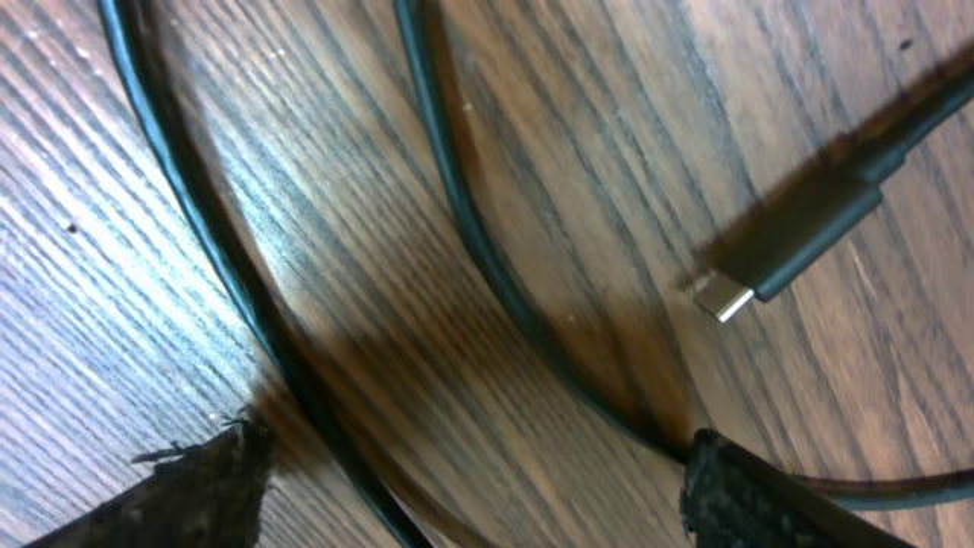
Q: To aim straight at the small connector located at (722,296), how far up or down in the gripper's own frame should the gripper travel?
A: That's 3.1 centimeters up, gripper frame.
Q: Approach-axis distance from fingertips to the small connector located at (722,296), please.
A: 0.5 centimeters or so.
Q: Looking at this frame, should the TCP go left to align with the small connector located at (722,296)?
A: no
